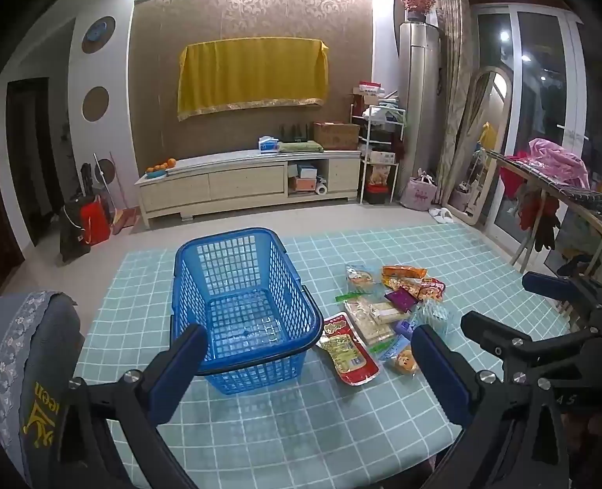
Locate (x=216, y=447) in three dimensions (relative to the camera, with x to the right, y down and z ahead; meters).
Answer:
(-0.112, 0.259, 0.213)

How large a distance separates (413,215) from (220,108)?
1.647 m

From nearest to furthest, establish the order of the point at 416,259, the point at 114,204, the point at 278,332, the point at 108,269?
the point at 278,332 → the point at 416,259 → the point at 108,269 → the point at 114,204

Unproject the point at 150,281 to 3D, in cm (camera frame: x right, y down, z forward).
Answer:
(-35.1, 8.2, 47.8)

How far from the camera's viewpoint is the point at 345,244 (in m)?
0.623

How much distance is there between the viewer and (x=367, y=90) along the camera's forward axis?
1582 mm

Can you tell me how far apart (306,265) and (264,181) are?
3.942 ft

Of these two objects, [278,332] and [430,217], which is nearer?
[278,332]

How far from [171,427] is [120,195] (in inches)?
80.52

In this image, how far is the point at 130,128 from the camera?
4.455 feet

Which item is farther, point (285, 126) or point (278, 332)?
point (285, 126)

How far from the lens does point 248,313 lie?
0.424 metres

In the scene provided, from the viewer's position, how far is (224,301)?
0.448m

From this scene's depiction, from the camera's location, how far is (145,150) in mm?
1527

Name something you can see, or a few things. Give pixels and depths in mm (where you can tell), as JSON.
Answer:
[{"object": "long TV cabinet", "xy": [249, 179], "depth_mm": 1582}, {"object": "blue plastic basket", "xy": [244, 297], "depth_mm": 458}, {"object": "grey cover", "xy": [27, 363]}, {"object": "teal checked table", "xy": [304, 430], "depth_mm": 245}]

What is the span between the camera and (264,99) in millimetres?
1514

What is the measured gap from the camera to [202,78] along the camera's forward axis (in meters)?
1.318

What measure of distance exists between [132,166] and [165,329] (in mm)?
1796
